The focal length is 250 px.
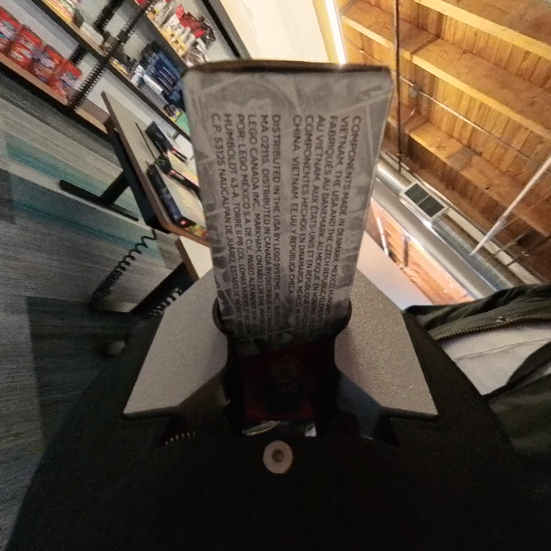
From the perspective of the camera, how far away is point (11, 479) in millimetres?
773

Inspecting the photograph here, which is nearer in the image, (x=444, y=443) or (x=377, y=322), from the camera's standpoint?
(x=444, y=443)

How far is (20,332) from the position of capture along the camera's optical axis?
1.050 meters

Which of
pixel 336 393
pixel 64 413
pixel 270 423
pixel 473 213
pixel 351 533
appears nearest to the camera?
pixel 351 533

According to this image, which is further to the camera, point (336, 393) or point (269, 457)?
point (336, 393)

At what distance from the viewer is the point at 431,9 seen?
2627mm

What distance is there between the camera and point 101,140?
2.902 metres

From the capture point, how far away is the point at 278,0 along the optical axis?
3.099m

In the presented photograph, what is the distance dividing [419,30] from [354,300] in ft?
13.961

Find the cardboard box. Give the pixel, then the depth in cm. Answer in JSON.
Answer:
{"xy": [287, 174], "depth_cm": 6.0}

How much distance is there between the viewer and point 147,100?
275.7cm

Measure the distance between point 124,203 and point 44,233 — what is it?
1032 mm

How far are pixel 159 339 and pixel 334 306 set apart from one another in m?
0.058

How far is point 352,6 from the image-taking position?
341.9cm

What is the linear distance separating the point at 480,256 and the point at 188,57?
4.370 metres

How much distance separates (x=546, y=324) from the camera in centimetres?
28.1

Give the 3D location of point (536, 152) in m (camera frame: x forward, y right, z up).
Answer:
(2.651, 2.821, 1.323)

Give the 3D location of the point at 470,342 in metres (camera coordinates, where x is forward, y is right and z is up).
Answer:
(0.313, 0.251, -0.086)
